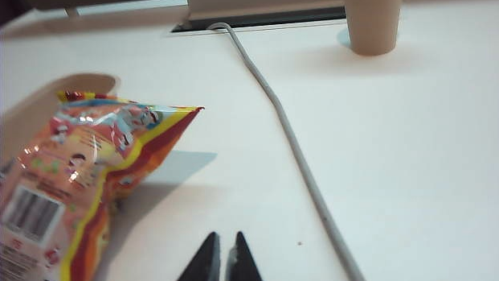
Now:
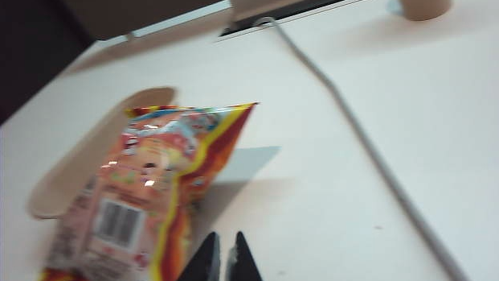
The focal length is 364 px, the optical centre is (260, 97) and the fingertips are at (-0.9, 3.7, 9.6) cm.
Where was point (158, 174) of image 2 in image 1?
[85, 167]
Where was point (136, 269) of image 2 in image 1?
[44, 265]
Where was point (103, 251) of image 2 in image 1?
[10, 243]
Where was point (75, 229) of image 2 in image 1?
out of view
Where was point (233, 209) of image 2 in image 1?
[158, 212]
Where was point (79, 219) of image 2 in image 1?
out of view
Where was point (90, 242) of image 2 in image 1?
out of view
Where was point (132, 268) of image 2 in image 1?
[41, 264]
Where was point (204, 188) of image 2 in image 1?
[132, 187]
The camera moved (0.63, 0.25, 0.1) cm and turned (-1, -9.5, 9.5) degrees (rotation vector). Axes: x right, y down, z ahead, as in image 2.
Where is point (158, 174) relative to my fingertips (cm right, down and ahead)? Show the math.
Same point in image 1: (85, 167)
Lens distortion: small
Without the rotation = (85, 167) rotated by (1, 9.5, -9.5) degrees = (167, 178)
Parallax in x = 167 − 158 = 9 px, too small to triangulate
Estimated depth ≈ 24.5 cm
Right of the camera = (x − centre x) × depth / focal length = (158 − 260) × 24.5 / 364 = -6.9 cm
Down from the camera = (y − centre y) × depth / focal length = (174 − 97) × 24.5 / 364 = 5.2 cm
From the fingertips = (right, down, depth) − fingertips = (-6.9, 5.2, 24.5) − (-0.9, 3.7, 9.6) = (-6.0, 1.5, 14.9) cm
Between the fingers? no
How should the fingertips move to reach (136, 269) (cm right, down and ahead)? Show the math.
Same point in image 1: (44, 265)
Lens distortion: small, but there's too little parallax to triangulate reliably
Estimated depth ≈ 22.1 cm
Right of the camera = (x − centre x) × depth / focal length = (136 − 260) × 22.1 / 364 = -7.5 cm
Down from the camera = (y − centre y) × depth / focal length = (269 − 97) × 22.1 / 364 = 10.4 cm
From the fingertips = (right, down, depth) − fingertips = (-7.5, 10.4, 22.1) − (-0.9, 3.7, 9.6) = (-6.6, 6.7, 12.5) cm
Between the fingers? no
